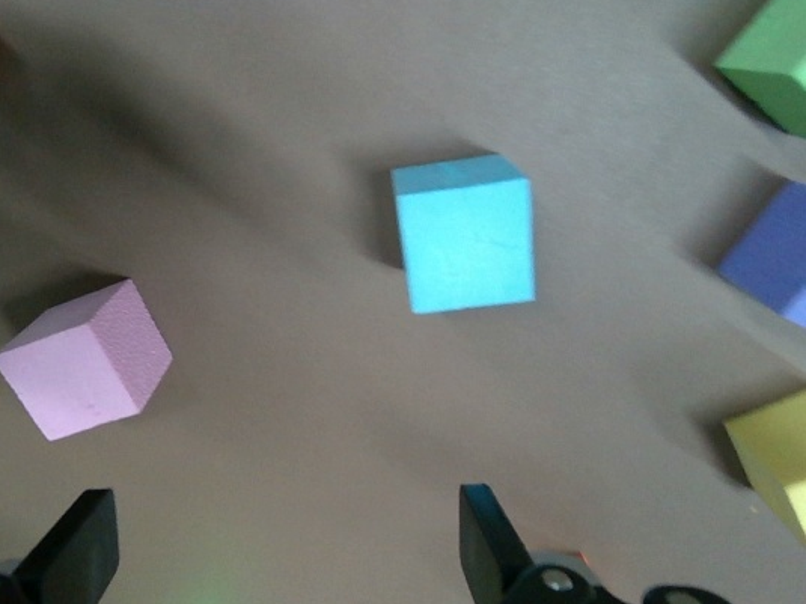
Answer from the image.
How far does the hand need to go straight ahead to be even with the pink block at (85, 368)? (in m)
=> 0.144
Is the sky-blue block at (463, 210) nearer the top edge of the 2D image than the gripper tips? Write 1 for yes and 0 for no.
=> 1
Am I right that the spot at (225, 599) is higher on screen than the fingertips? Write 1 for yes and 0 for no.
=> 0
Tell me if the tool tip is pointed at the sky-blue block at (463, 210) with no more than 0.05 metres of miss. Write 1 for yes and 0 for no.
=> 0
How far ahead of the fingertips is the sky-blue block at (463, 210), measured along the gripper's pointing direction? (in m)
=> 0.110
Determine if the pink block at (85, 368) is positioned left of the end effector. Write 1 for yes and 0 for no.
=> 1
